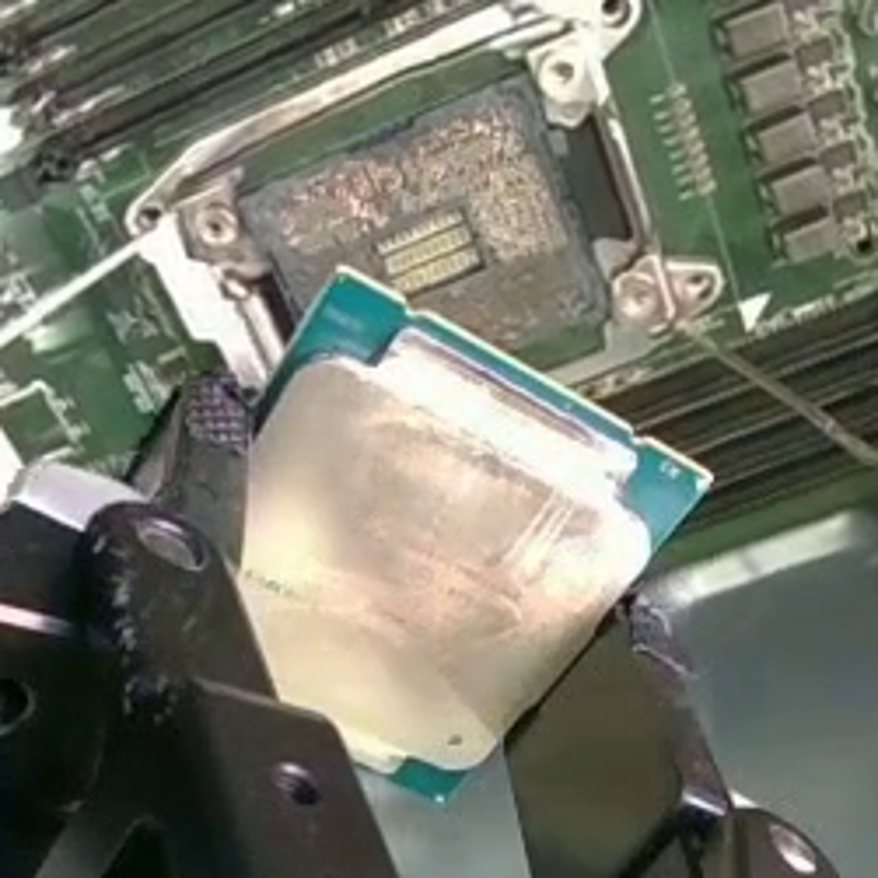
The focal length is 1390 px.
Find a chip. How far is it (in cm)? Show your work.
Position in the image: (445, 547)
Endpoints: (251, 448), (585, 646)
Apparent size = √((585 - 251)² + (646 - 448)²) = 388 px
Real size ≈ 4.2 cm
Depth = focal length × real size / apparent size = 1390 × 4.2 / 388 = 15.0 cm
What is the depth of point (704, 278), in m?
0.274
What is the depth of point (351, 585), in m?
0.146
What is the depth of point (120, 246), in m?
0.273
